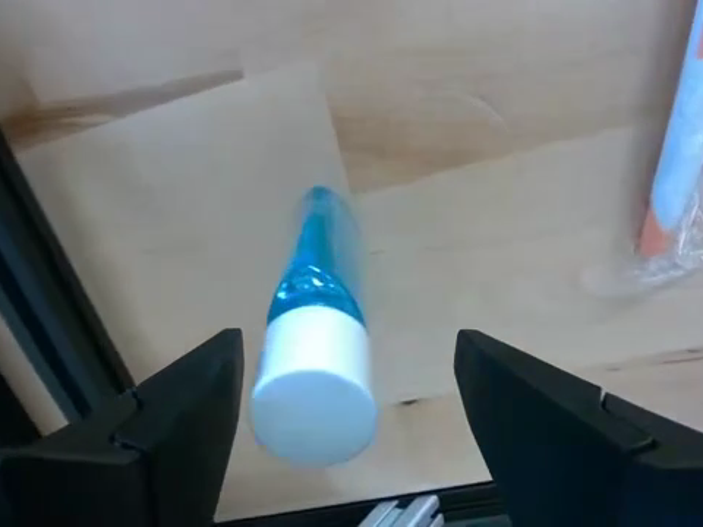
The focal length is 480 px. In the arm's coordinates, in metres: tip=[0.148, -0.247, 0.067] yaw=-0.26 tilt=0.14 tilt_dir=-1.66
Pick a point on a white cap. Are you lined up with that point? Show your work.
White cap: at (314, 352)
Spot straight below the gripper: (348, 350)
Offset right in the picture ≈ -0.009 m
Offset up in the picture ≈ 0.015 m
Picture right, in the arm's axes = (cos(yaw), sin(yaw)) = (cos(-0.26), sin(-0.26)) = (0.966, -0.257)
Picture up, in the arm's axes = (-sin(yaw), cos(yaw)) = (0.257, 0.966)
Move = offset right × picture right + offset up × picture up = -0.009 × (0.966, -0.257) + 0.015 × (0.257, 0.966) = (-0.005, 0.017) m
New position = tip + move = (0.148, -0.247) + (-0.005, 0.017) = (0.143, -0.230) m
Distance to move = √((-0.005)² + 0.017²) = 0.018 m
Lined up (within 0.02 m)? 0.018 < 0.02, so yes
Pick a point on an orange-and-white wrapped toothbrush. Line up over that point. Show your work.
Orange-and-white wrapped toothbrush: at (687, 139)
Spot straight below the gripper: (348, 350)
Offset right in the picture ≈ 0.102 m
Offset up in the picture ≈ 0.036 m
Picture right, in the arm's axes = (cos(yaw), sin(yaw)) = (cos(-0.26), sin(-0.26)) = (0.966, -0.257)
Picture up, in the arm's axes = (-sin(yaw), cos(yaw)) = (0.257, 0.966)
Move = offset right × picture right + offset up × picture up = 0.102 × (0.966, -0.257) + 0.036 × (0.257, 0.966) = (0.108, 0.009) m
New position = tip + move = (0.148, -0.247) + (0.108, 0.009) = (0.256, -0.238) m
Distance to move = √(0.108² + 0.009²) = 0.108 m
Lined up to begin with (within 0.02 m)? 0.108 ≥ 0.02, so no
